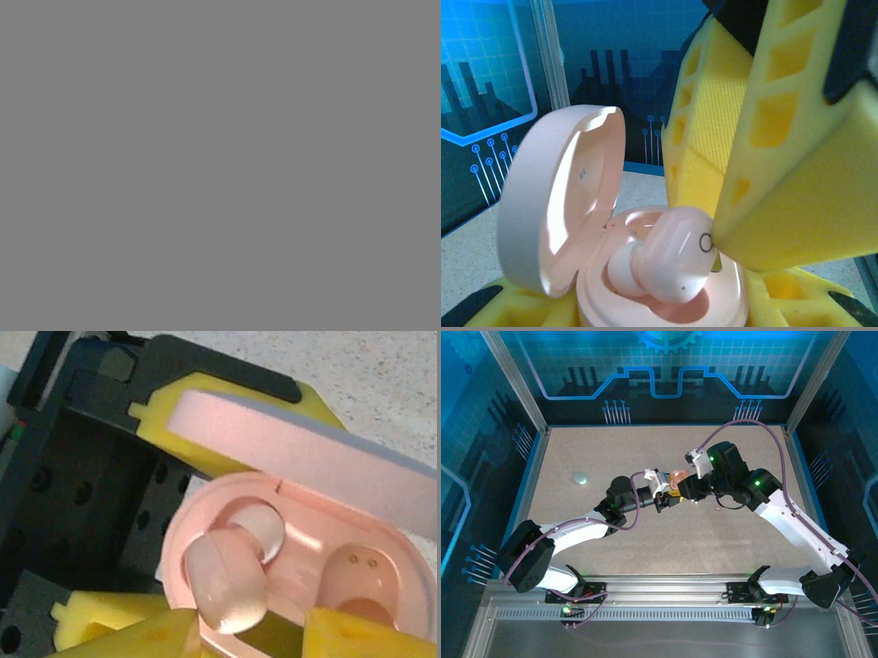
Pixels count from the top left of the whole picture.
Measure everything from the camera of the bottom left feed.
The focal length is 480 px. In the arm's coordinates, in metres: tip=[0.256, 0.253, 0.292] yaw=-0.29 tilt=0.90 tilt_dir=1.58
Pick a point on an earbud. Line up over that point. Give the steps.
Earbud: pixel (227, 583)
Spot straight below the gripper: (252, 632)
Gap right in the picture ≈ -0.001 m
Gap up in the picture ≈ 0.008 m
Picture right, in the arm's axes = (cos(yaw), sin(yaw)) = (cos(-0.29), sin(-0.29)) = (0.958, -0.286)
Picture up, in the arm's axes = (-sin(yaw), cos(yaw)) = (0.286, 0.958)
Move = gap right × picture right + gap up × picture up = -0.001 × (0.958, -0.286) + 0.008 × (0.286, 0.958) = (0.001, 0.008) m
Goal = tip + move = (0.256, 0.253) + (0.001, 0.008) = (0.257, 0.261) m
Distance to move = √(0.001² + 0.008²) = 0.008 m
Lined up to begin with (within 0.02 m)? 0.008 < 0.02, so yes
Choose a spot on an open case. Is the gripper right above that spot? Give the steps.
Open case: pixel (409, 578)
Spot straight below the gripper: (252, 632)
Gap right in the picture ≈ 0.031 m
Gap up in the picture ≈ 0.009 m
Picture right, in the arm's axes = (cos(yaw), sin(yaw)) = (cos(-0.29), sin(-0.29)) = (0.958, -0.286)
Picture up, in the arm's axes = (-sin(yaw), cos(yaw)) = (0.286, 0.958)
Move = gap right × picture right + gap up × picture up = 0.031 × (0.958, -0.286) + 0.009 × (0.286, 0.958) = (0.032, 0.000) m
Goal = tip + move = (0.256, 0.253) + (0.032, 0.000) = (0.288, 0.253) m
Distance to move = √(0.032² + 0.000²) = 0.032 m
Lined up (within 0.02 m)? 0.032 ≥ 0.02, so no
